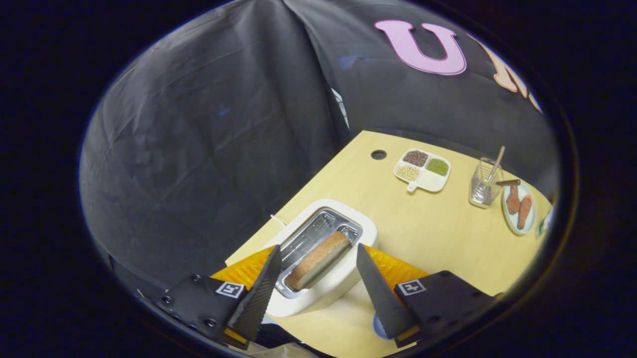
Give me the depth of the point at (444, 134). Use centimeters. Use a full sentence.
The estimated depth of the point at (444, 134) from the camera is 47.4 centimeters.
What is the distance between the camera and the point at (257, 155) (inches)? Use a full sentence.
Looking through the camera, the point at (257, 155) is about 23.3 inches away.
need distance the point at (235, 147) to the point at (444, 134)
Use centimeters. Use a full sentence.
The real-world distance between the point at (235, 147) and the point at (444, 134) is approximately 79.4 centimeters.
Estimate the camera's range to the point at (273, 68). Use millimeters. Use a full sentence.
Relative to the camera, the point at (273, 68) sits at a depth of 441 millimeters.
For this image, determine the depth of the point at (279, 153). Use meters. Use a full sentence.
Along the camera's viewing axis, the point at (279, 153) is 0.650 meters out.
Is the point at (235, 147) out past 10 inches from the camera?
yes
